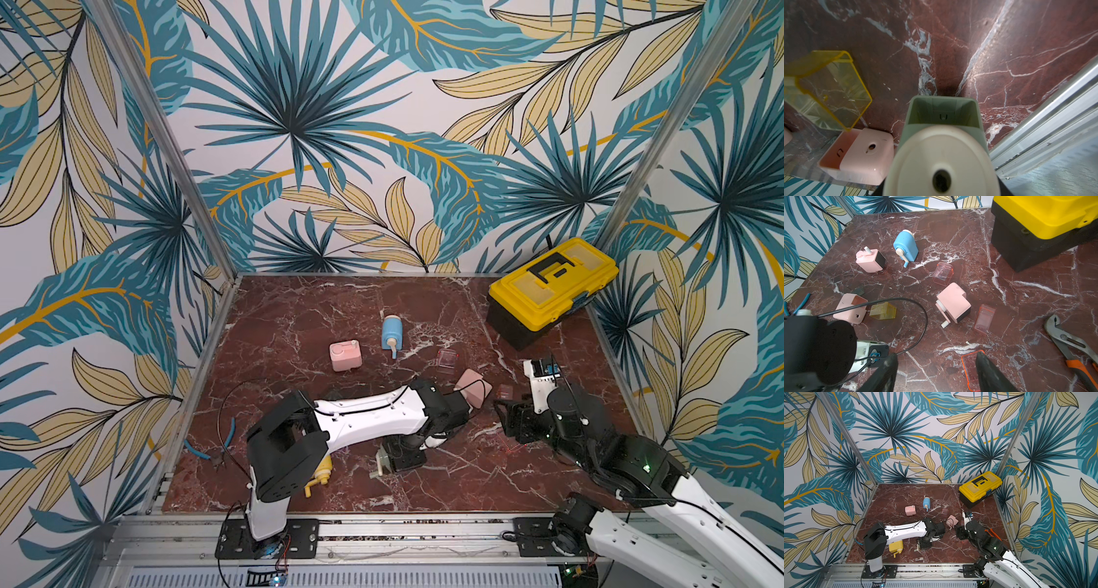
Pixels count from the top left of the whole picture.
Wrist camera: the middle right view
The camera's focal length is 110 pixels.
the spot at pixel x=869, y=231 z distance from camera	22 in.
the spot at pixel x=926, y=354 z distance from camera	12 in.
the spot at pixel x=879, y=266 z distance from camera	16 in.
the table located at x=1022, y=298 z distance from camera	12 in.
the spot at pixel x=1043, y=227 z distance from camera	8 in.
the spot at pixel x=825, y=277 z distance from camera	19 in.
